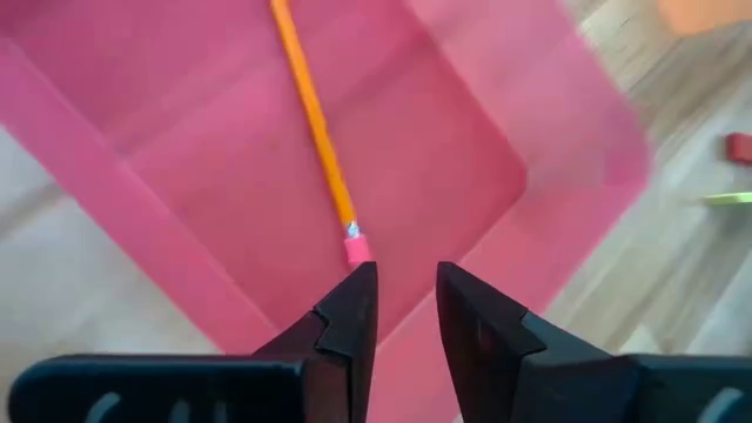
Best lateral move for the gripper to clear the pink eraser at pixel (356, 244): right.
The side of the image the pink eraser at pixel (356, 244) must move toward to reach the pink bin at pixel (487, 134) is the right.
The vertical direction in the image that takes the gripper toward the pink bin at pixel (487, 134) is up.
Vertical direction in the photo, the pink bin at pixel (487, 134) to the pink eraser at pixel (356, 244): down.
